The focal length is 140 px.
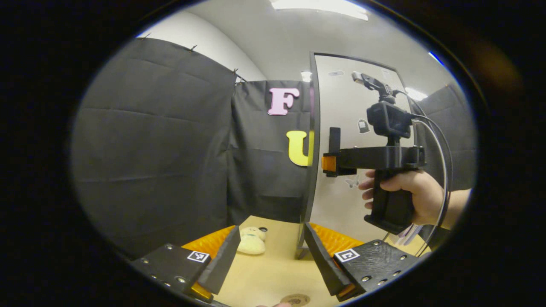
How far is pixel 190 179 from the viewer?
92.1 cm

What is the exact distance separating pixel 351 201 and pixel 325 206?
0.317 ft

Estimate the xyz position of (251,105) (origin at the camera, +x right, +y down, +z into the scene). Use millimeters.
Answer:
(-221, -600, 1343)

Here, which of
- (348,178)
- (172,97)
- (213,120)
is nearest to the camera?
(348,178)

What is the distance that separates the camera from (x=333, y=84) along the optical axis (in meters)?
0.399

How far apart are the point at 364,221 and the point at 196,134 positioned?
1.252 meters

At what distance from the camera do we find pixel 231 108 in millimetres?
1348

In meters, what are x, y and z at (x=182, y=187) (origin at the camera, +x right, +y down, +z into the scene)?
(-0.677, 0.276, 0.852)

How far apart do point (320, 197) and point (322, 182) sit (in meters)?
0.061

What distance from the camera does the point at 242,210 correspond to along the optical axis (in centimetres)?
129.0

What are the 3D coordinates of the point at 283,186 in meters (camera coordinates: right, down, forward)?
(0.104, 0.315, 1.201)

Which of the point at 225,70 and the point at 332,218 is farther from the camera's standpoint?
the point at 225,70

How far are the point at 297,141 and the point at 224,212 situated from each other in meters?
1.106

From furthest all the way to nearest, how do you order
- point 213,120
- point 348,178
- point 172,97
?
1. point 213,120
2. point 172,97
3. point 348,178

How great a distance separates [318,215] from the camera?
1.414 ft

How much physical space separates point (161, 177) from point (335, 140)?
1.012 metres

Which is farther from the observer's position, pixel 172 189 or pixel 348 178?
pixel 172 189

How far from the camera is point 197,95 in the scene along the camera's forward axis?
0.930 m

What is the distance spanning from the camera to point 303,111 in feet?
4.217

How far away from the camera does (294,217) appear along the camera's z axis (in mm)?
1177

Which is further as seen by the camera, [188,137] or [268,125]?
[268,125]

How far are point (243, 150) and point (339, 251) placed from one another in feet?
4.124

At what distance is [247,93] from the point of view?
4.539 feet
